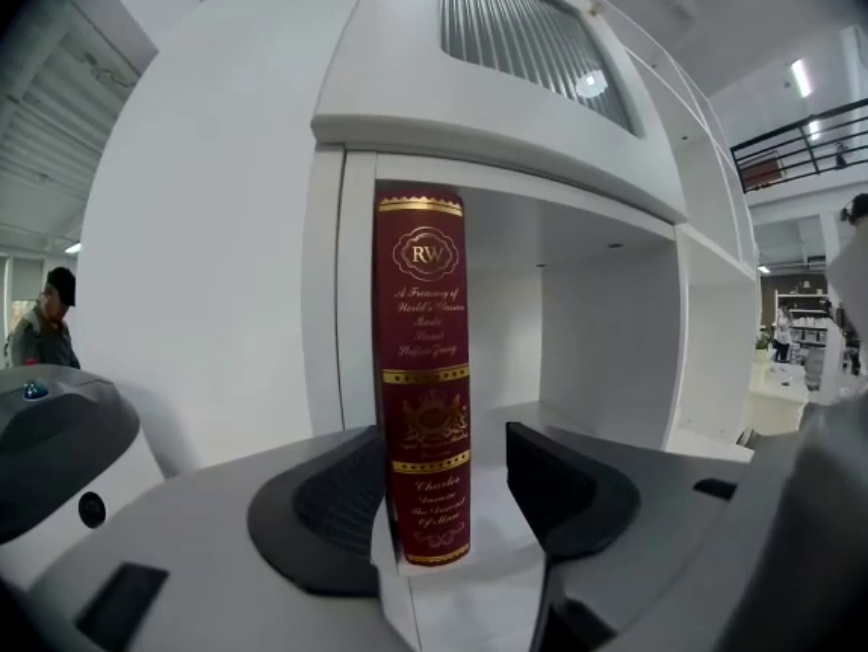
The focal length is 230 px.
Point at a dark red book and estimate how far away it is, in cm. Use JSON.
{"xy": [418, 233], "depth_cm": 9.9}
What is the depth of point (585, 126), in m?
0.11
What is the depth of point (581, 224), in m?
0.15
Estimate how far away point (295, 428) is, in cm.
32.6
